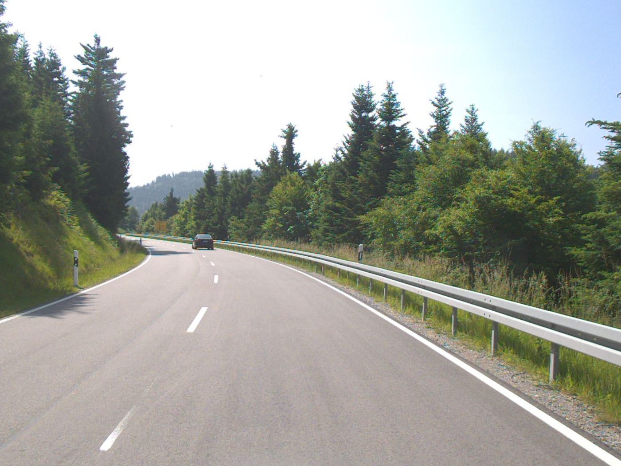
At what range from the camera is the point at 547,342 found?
8988mm

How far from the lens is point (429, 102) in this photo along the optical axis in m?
51.2

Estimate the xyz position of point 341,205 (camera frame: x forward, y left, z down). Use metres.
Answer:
(51.34, -2.17, -1.89)

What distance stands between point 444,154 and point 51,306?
28042 millimetres

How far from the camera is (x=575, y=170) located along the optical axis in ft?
99.0

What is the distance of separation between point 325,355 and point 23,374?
3.71 m

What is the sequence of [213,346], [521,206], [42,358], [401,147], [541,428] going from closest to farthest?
[541,428]
[42,358]
[213,346]
[521,206]
[401,147]

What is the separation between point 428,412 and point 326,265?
75.1 ft

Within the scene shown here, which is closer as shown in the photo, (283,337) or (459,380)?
(459,380)

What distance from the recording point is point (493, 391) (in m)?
7.27

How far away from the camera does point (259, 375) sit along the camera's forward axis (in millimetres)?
7842

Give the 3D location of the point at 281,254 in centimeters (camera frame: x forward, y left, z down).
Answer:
(4361, 180, 123)

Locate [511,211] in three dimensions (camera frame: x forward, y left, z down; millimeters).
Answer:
(28303, -7861, -786)

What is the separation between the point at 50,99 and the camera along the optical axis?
55.0m

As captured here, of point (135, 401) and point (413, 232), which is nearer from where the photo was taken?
point (135, 401)

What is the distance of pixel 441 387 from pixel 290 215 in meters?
62.7

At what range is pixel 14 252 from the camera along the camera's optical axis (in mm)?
23652

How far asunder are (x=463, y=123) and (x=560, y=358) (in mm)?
37781

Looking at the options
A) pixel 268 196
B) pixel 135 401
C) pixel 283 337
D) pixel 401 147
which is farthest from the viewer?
pixel 268 196

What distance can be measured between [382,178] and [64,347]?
139 ft

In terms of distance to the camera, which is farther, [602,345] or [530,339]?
[530,339]

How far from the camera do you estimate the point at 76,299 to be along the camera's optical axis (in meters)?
17.2

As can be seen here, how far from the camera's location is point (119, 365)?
330 inches
